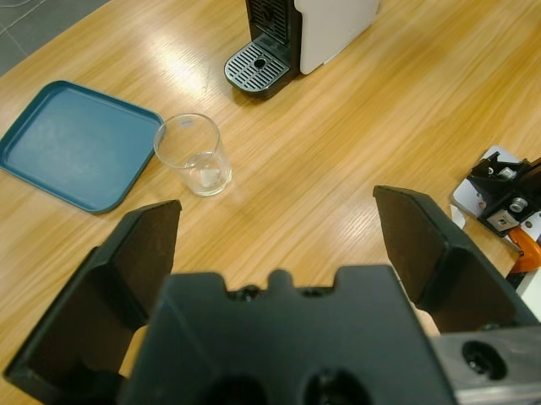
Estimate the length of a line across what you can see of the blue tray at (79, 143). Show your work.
Real size ≈ 17.4 cm
Edge pixels: (53, 194), (102, 93)
Size in the image = √((102 - 53)² + (194 - 93)²) = 112 px
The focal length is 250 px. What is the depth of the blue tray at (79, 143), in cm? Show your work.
Depth = focal length × real size / size in the image = 250 × 17.4 / 112 = 38.8 cm
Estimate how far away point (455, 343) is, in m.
0.048
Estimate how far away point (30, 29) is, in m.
1.543
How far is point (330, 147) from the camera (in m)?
0.359
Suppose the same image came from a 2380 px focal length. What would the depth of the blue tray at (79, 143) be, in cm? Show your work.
Depth = focal length × real size / size in the image = 2380 × 17.4 / 112 = 369.8 cm
